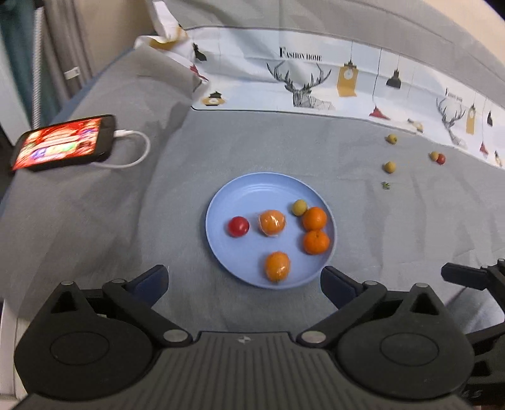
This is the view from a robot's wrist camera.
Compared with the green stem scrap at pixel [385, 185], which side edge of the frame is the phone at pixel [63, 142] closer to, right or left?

left

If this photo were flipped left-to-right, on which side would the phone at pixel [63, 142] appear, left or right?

right

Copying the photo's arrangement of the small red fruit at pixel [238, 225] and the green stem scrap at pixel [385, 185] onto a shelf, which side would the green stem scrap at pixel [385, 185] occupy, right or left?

right

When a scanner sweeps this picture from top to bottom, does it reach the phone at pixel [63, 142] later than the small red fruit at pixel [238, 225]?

no

